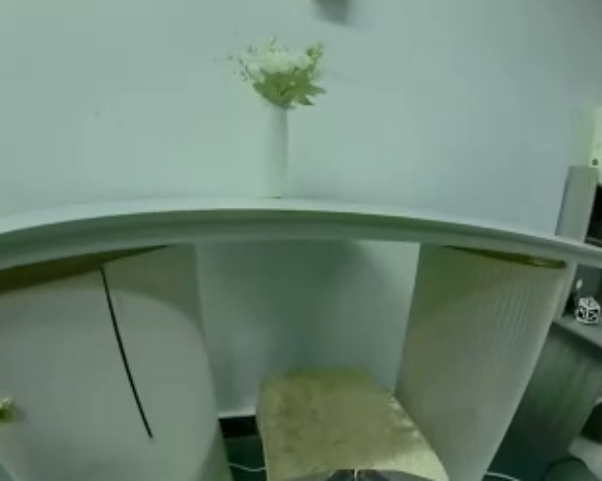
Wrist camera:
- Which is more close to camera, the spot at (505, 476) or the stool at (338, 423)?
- the stool at (338, 423)
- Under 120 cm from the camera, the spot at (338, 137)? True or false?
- true
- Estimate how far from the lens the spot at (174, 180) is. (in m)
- about 0.696 m
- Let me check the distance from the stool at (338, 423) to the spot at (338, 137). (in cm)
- about 64.8 cm
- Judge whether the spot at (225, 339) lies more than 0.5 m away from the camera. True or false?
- true
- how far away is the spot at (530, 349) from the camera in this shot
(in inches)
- about 15.5 in
